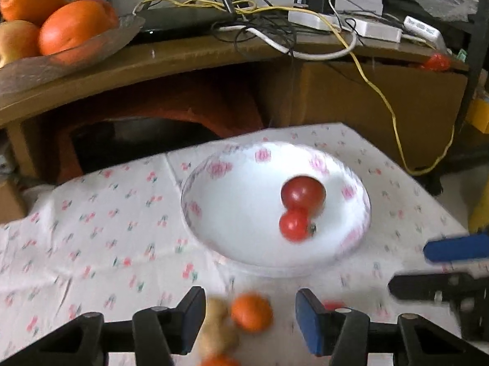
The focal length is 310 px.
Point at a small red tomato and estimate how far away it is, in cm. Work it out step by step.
Location: (302, 192)
Endpoints: (282, 187), (324, 200)
Size in pixels = sqrt((324 - 282)**2 + (200 - 187)**2) = 44 px
Physical size ~ 4.1 cm
Depth = focal length * physical size / size in pixels = 310 * 4.1 / 44 = 28.9 cm
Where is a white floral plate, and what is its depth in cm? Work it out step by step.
Location: (233, 209)
Endpoints: (182, 209), (370, 209)
Size in pixels = 370 - 182 = 188 px
Physical size ~ 17.8 cm
Depth = focal length * physical size / size in pixels = 310 * 17.8 / 188 = 29.4 cm
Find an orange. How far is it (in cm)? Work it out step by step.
Location: (251, 313)
Endpoints: (246, 293), (257, 332)
Size in pixels = sqrt((257 - 246)**2 + (332 - 293)**2) = 41 px
Physical size ~ 3.1 cm
Depth = focal length * physical size / size in pixels = 310 * 3.1 / 41 = 23.4 cm
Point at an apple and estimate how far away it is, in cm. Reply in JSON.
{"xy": [23, 42], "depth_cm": 22.0}
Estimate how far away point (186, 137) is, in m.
0.466
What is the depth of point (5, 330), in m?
0.206
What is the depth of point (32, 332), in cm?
21.2
